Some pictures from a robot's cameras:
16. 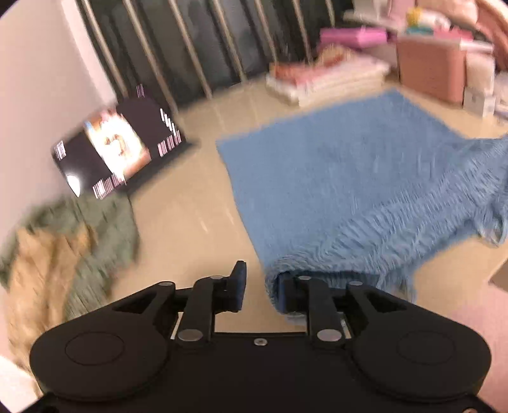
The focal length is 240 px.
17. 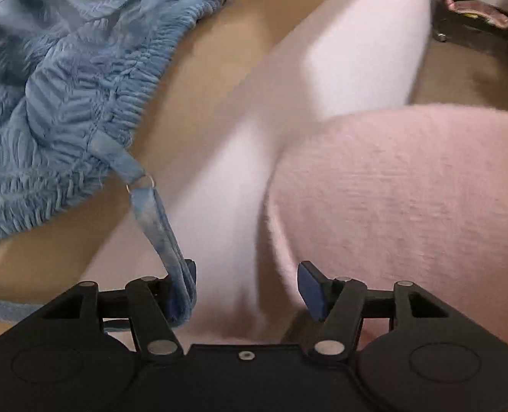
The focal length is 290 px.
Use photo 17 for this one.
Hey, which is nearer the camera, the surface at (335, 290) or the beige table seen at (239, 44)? The surface at (335, 290).
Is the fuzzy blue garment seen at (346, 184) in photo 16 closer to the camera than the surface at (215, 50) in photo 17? No.
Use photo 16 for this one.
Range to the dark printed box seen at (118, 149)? About 17.4 in.
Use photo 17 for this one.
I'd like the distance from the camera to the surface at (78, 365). About 1.8 in.
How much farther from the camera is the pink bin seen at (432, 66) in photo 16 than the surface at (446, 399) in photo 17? 11.3 in.
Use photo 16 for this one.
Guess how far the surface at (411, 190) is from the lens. About 8.6 in.
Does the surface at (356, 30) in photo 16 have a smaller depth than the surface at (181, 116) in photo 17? No.
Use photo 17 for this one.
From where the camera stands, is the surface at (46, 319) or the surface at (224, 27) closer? The surface at (46, 319).
